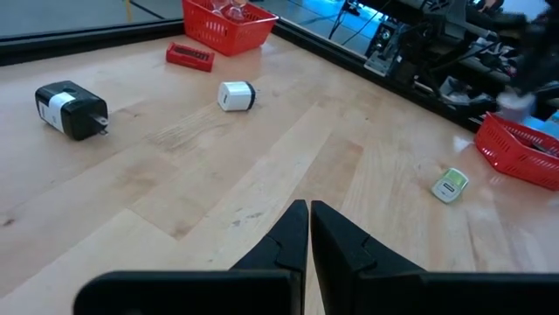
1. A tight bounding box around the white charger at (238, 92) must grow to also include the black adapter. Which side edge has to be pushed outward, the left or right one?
Left
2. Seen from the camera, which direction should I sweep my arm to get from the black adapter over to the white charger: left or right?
Right
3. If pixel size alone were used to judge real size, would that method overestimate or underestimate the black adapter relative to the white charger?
Overestimate
